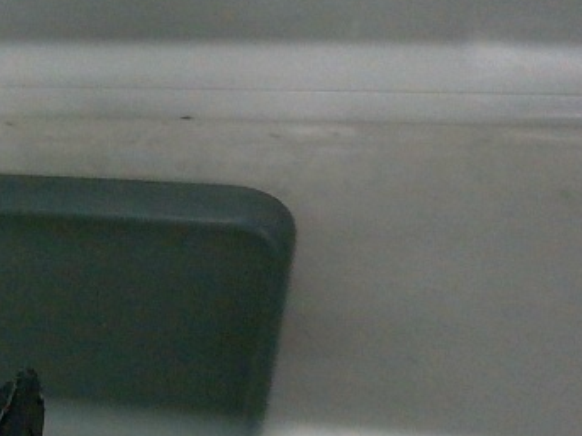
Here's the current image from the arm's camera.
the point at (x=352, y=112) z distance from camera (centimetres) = 38.2
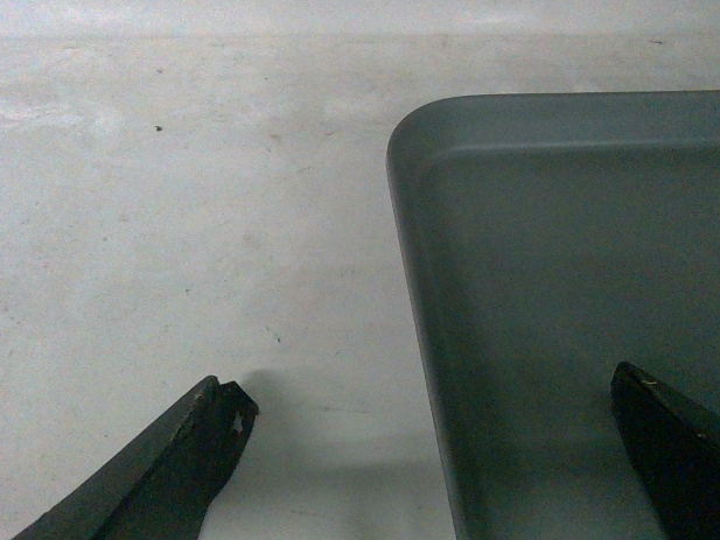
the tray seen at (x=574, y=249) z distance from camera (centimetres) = 13.3
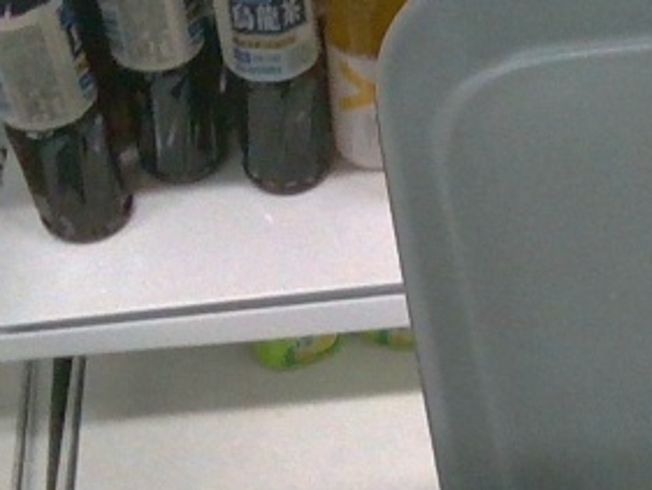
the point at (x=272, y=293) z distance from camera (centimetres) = 62.8
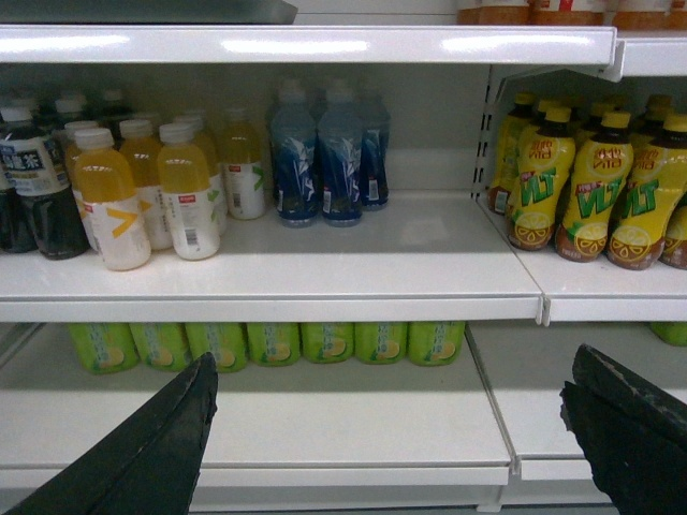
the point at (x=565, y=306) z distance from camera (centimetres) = 54.4
